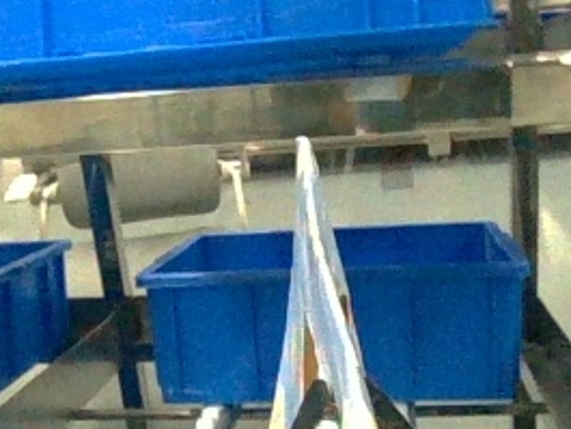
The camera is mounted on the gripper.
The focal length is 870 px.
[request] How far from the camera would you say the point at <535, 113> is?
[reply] Approximately 52.6 centimetres
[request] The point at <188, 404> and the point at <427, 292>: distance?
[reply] Approximately 33.4 centimetres
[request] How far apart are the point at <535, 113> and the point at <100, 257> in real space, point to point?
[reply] Approximately 95.7 centimetres
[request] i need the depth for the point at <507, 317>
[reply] Approximately 108.1 centimetres
